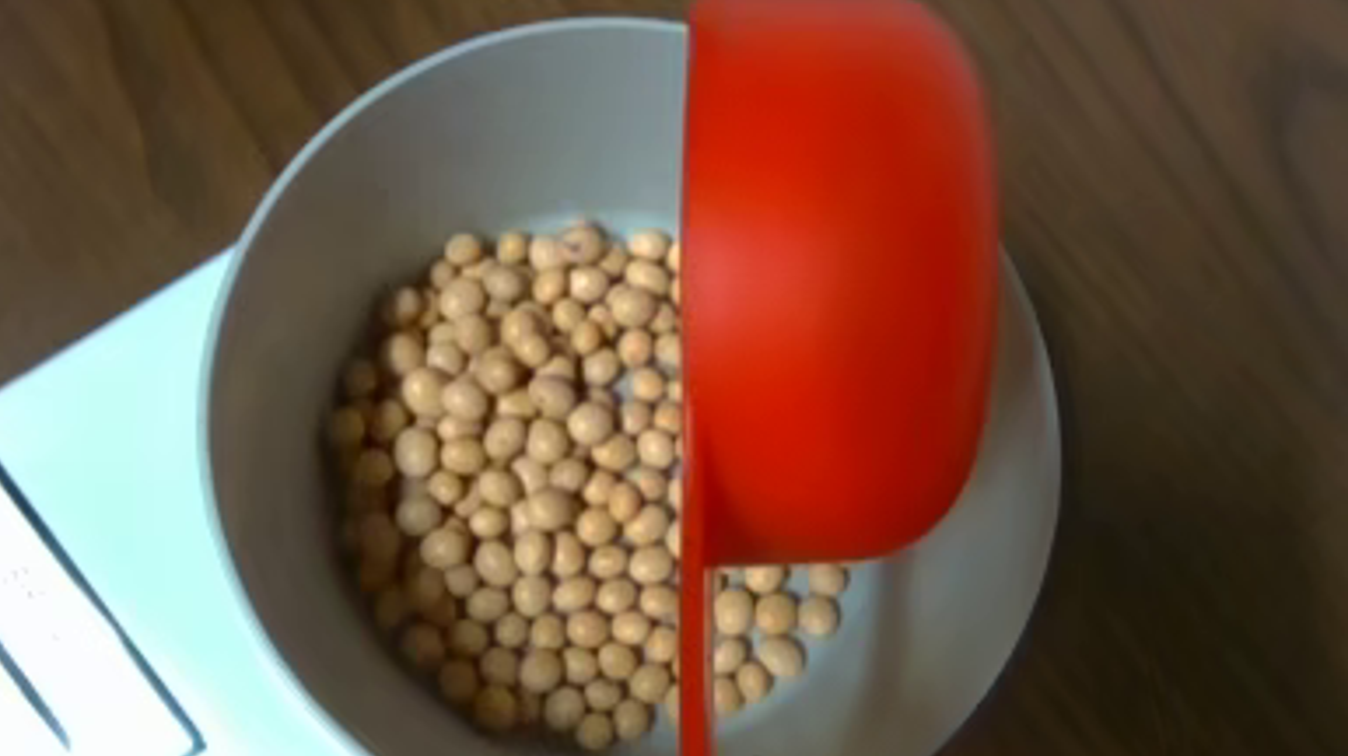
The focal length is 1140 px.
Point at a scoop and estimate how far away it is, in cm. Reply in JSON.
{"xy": [842, 208], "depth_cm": 9.9}
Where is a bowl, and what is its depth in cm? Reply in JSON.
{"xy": [512, 138], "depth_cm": 17.6}
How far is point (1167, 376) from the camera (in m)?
0.273
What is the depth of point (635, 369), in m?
0.196
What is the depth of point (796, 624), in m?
0.197
